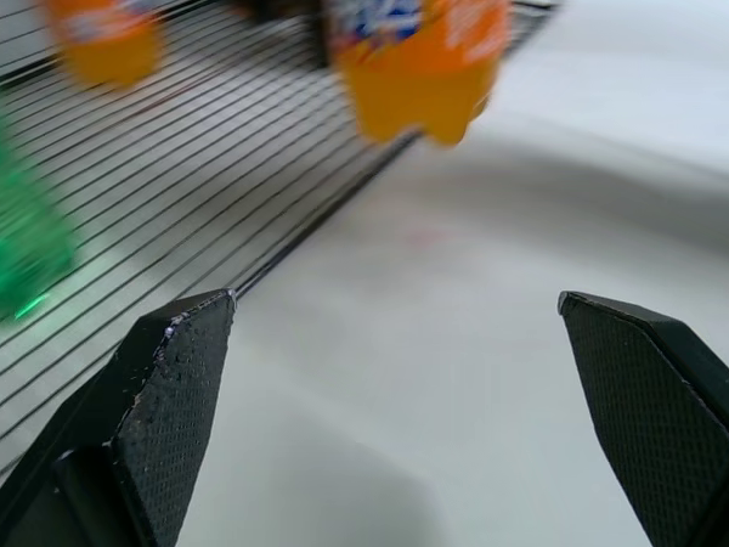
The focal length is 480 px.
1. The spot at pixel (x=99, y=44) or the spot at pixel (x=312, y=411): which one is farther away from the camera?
spot at pixel (x=99, y=44)
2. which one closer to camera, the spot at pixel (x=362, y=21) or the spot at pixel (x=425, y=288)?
spot at pixel (x=362, y=21)
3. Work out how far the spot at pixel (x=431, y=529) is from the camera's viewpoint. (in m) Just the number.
0.134
